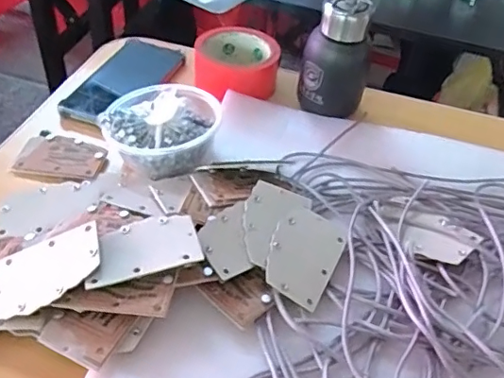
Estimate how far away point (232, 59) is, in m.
0.611
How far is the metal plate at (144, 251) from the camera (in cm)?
40.3
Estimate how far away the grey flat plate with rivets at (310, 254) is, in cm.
43.2
